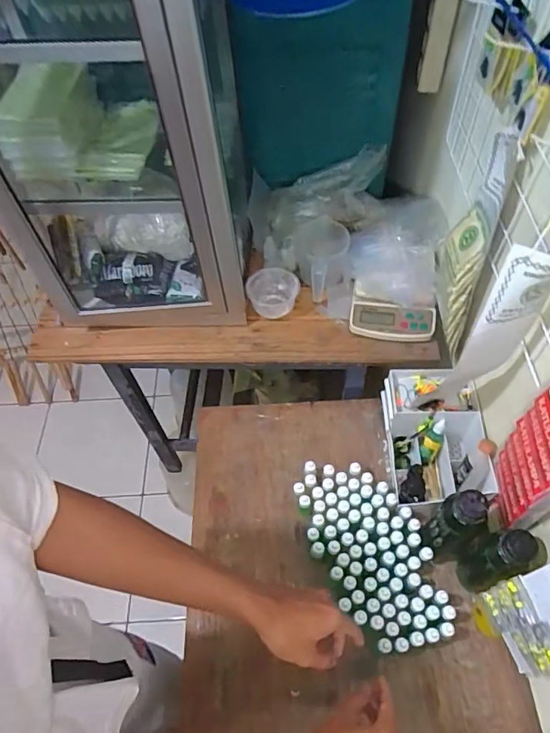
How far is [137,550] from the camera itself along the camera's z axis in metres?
0.479

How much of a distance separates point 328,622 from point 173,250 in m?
0.679

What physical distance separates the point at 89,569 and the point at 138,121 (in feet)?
2.339

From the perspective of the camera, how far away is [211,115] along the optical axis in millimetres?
877

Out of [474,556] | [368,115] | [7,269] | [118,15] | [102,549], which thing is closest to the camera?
[102,549]

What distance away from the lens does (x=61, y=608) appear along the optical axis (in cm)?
56.2

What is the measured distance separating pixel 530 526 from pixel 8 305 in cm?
174.0

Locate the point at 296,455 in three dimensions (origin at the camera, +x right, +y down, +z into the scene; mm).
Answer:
(40, 161, 846)

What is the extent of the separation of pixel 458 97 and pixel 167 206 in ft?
1.609

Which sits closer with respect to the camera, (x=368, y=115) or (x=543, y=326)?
(x=543, y=326)

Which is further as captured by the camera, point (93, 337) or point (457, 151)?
point (93, 337)

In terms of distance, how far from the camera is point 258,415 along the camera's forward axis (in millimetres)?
893

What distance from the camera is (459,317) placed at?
0.767 m

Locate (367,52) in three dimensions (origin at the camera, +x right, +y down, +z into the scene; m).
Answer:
(0.195, -0.648, 1.031)

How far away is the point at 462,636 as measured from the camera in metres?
0.660

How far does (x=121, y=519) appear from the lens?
48.2 centimetres

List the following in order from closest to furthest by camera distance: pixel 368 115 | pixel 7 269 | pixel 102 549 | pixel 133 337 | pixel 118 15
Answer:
pixel 102 549, pixel 118 15, pixel 133 337, pixel 368 115, pixel 7 269

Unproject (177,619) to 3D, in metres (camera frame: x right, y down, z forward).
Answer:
(-0.281, 0.735, 1.342)

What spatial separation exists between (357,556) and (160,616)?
2.927ft

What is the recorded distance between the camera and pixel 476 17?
67.6 centimetres

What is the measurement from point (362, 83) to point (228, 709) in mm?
1262

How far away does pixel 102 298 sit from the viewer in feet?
2.999
